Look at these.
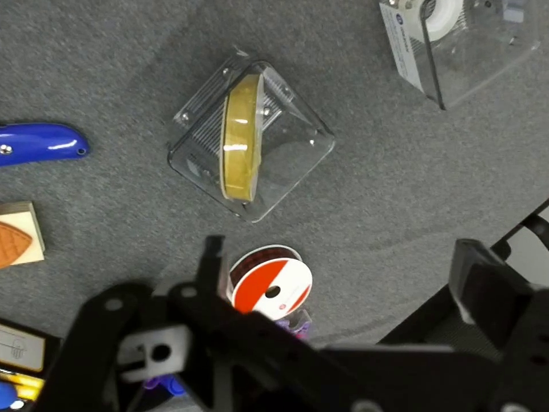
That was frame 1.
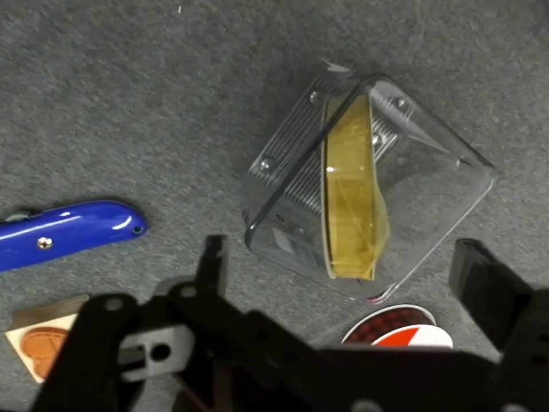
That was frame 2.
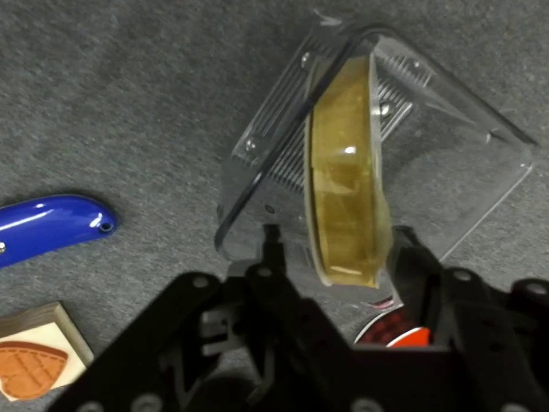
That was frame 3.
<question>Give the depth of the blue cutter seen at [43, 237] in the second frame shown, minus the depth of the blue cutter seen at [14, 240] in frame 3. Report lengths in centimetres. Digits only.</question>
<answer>3.5</answer>
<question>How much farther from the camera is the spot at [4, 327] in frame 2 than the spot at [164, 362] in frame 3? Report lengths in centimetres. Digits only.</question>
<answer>20.3</answer>
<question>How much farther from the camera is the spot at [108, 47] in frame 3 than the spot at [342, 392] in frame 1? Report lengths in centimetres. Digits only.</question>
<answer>12.1</answer>
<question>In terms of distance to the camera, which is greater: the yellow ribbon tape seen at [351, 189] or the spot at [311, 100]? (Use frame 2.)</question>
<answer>spot at [311, 100]</answer>
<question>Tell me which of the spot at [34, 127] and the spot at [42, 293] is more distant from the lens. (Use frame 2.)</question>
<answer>spot at [42, 293]</answer>
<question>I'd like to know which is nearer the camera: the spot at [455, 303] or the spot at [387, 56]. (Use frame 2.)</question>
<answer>spot at [387, 56]</answer>
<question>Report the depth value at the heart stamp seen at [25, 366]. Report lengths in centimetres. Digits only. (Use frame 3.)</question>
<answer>24.7</answer>
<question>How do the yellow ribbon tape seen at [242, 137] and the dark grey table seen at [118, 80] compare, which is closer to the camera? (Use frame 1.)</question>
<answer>yellow ribbon tape</answer>
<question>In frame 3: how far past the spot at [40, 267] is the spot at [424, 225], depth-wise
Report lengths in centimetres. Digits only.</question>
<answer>5.1</answer>
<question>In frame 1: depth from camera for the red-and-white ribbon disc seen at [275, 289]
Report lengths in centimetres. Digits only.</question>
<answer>50.4</answer>
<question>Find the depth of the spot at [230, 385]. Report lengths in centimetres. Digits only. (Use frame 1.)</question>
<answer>9.7</answer>
